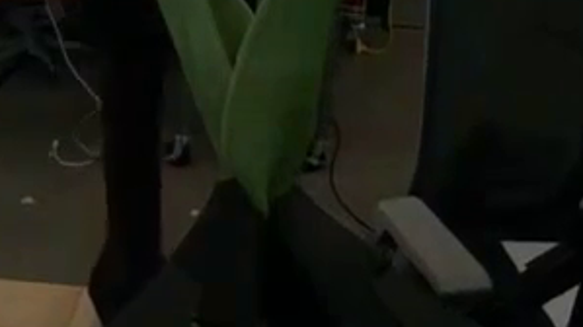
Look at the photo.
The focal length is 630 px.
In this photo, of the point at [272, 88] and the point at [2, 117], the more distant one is the point at [2, 117].
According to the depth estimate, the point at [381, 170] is 8.8 feet from the camera.
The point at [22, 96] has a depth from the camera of 10.3 feet.
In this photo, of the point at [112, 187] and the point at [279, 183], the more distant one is the point at [112, 187].
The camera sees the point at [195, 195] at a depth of 7.9 feet.
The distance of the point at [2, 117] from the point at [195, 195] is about 4.0 feet.
